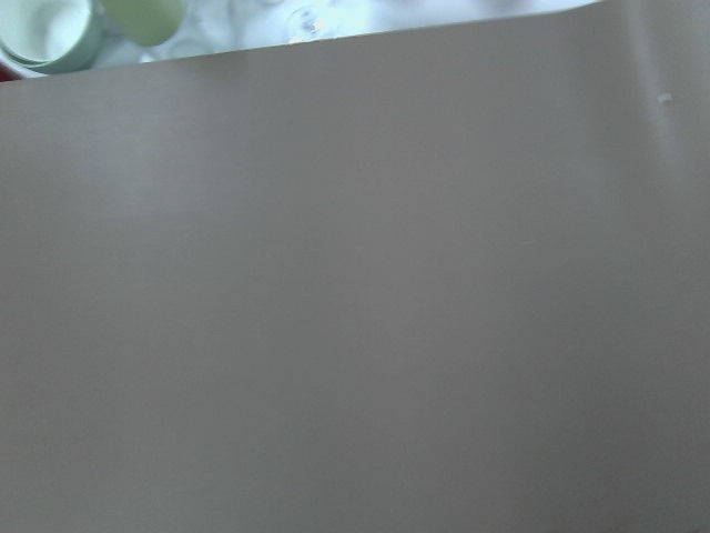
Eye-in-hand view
The distance between the lens and the spot at (635,463) is 38.4 centimetres.
In camera coordinates, the spot at (428,114) has a depth of 46.1 centimetres.
The direct distance between the spot at (635,463) and the spot at (297,137) works out to 38.4 centimetres.
From the spot at (155,199) to the spot at (60,193) it is 9.9 centimetres.
The spot at (60,193) is at a depth of 49.6 centimetres.
